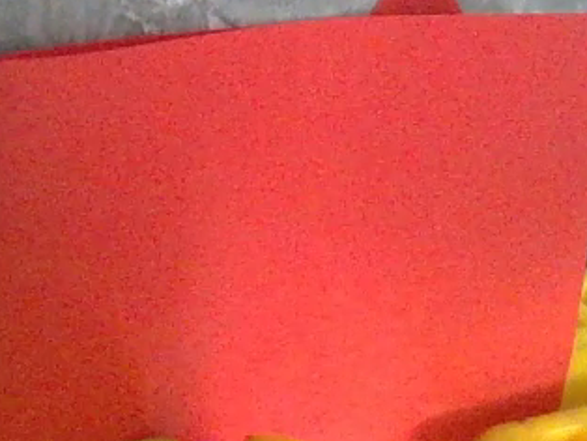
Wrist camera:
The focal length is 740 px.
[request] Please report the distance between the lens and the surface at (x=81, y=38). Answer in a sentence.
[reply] The camera is 0.062 metres from the surface at (x=81, y=38).
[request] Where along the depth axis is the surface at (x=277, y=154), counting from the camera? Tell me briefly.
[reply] About 0.085 metres.
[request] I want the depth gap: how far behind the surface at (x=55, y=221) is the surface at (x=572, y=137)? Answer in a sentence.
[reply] The surface at (x=572, y=137) sits 0.060 metres further back.
